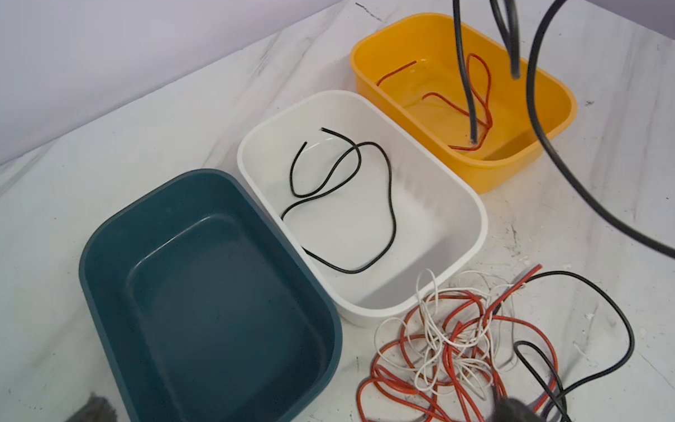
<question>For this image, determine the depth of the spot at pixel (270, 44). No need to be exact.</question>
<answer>Roughly 24 in from the viewpoint.</answer>
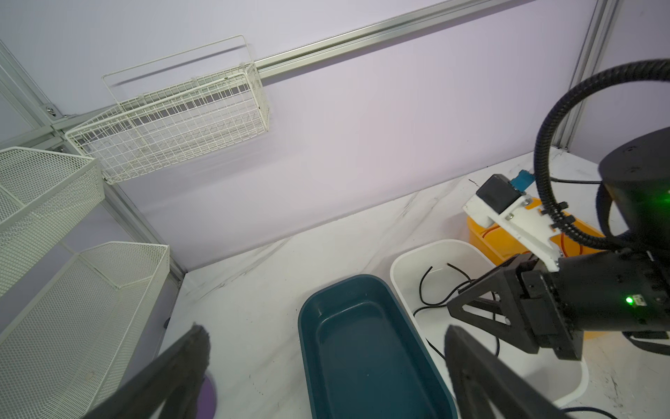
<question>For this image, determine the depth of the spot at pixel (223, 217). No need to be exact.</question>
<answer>Roughly 25 in from the viewpoint.</answer>
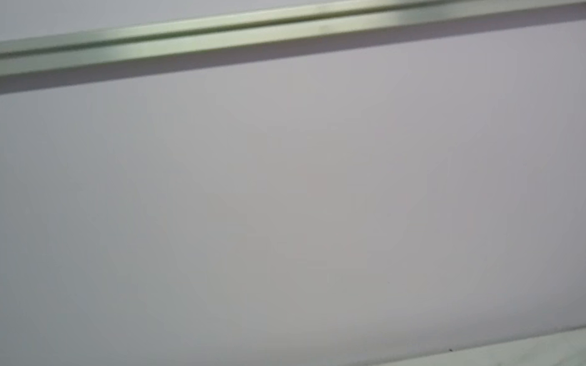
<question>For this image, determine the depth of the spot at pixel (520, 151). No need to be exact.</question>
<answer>Roughly 18 in from the viewpoint.</answer>
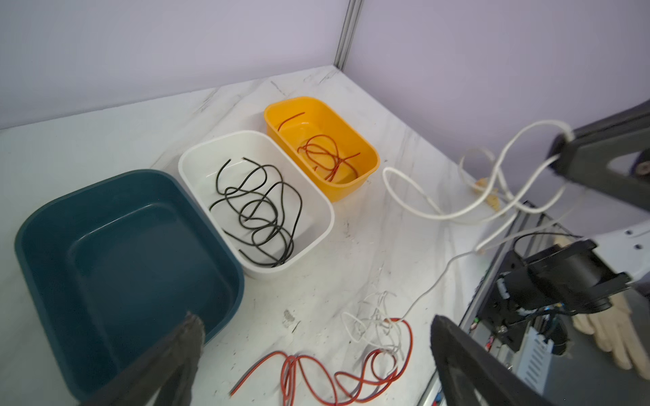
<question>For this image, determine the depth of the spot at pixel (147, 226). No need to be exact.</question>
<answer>Roughly 13 in from the viewpoint.</answer>
